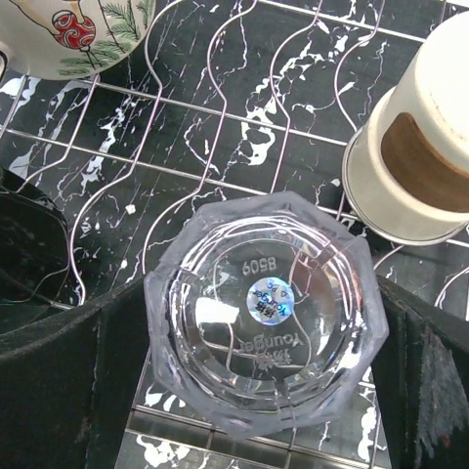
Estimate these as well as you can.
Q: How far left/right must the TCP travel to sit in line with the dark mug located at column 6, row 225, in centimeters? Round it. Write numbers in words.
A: Left ten centimetres
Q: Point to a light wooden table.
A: Not in view
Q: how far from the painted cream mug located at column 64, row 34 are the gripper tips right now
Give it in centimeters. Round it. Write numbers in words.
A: Fifteen centimetres
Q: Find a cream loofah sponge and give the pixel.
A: No cream loofah sponge visible
